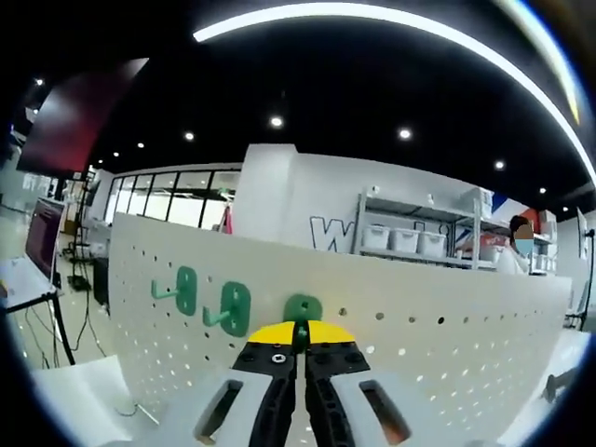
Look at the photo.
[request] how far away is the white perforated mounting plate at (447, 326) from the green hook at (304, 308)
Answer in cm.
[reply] roughly 11.1 cm
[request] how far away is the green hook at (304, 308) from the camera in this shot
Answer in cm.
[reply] roughly 12.6 cm
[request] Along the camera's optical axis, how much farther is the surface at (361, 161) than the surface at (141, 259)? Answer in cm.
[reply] roughly 244.5 cm
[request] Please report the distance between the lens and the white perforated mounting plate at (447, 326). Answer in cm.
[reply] roughly 10.3 cm
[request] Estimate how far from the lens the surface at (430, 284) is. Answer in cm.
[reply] roughly 11.2 cm
